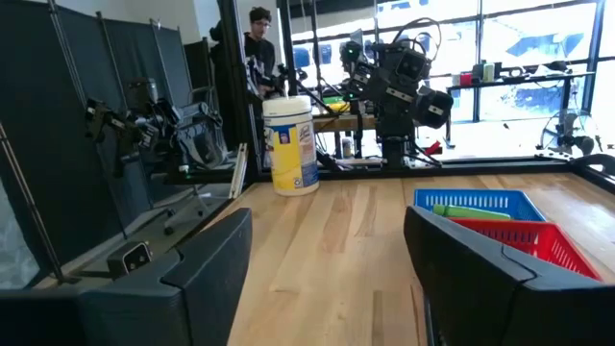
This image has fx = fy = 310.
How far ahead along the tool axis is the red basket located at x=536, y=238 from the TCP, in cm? 21.9 cm in the pointing direction.
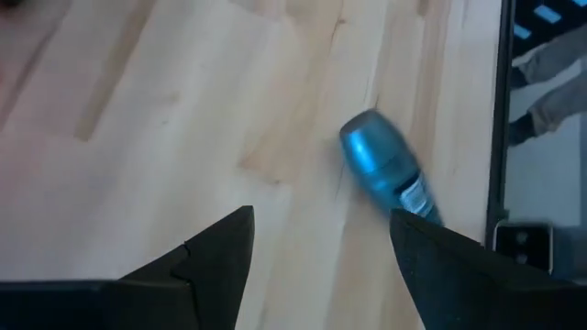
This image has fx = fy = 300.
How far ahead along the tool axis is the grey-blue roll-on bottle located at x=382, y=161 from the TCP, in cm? 9.3 cm in the pointing direction.
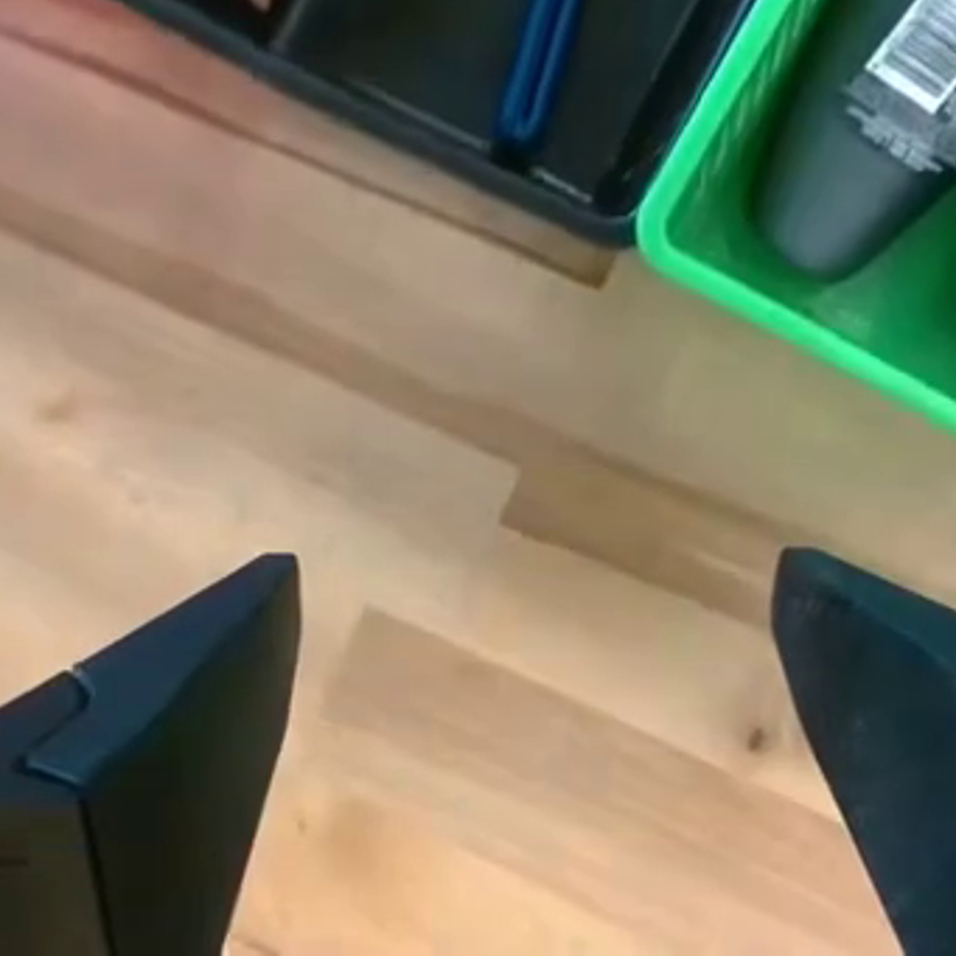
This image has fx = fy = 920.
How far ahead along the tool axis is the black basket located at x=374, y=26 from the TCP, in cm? 13.1 cm in the pointing direction.
